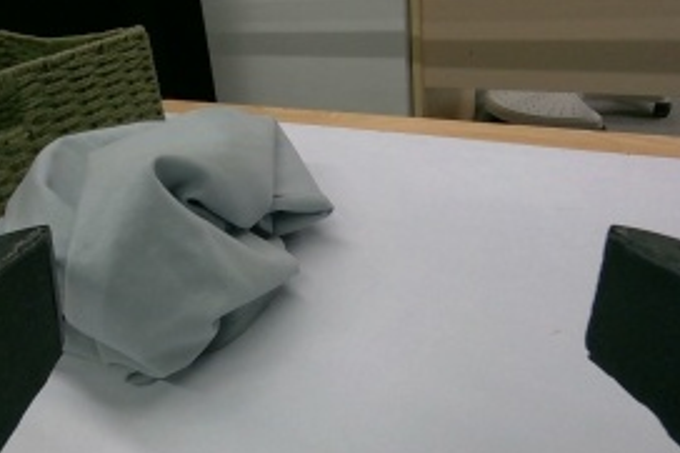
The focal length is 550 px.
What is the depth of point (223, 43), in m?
1.868
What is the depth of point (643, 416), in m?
0.211
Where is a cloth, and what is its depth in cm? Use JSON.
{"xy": [171, 198], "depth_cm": 25.0}
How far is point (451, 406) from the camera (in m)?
0.228
